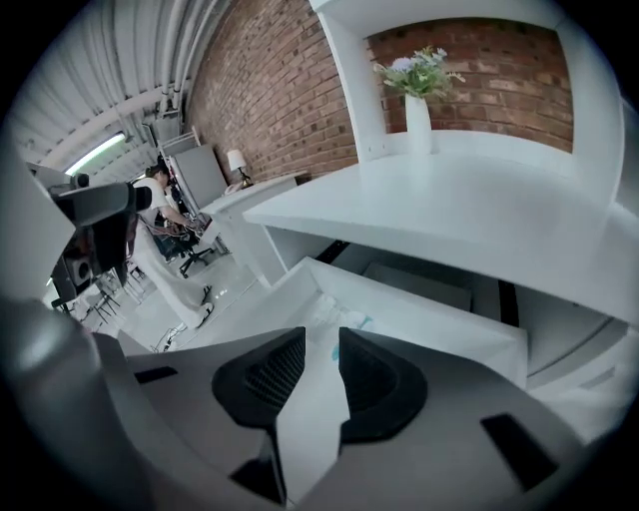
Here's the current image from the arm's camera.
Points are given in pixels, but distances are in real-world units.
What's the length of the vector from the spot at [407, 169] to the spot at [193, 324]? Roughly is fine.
1630 mm
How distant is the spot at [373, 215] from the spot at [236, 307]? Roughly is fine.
1270 mm
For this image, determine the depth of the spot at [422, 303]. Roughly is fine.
159 mm
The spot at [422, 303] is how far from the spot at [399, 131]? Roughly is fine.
676 mm
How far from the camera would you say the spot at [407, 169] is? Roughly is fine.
210 mm
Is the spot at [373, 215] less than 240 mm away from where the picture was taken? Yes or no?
yes
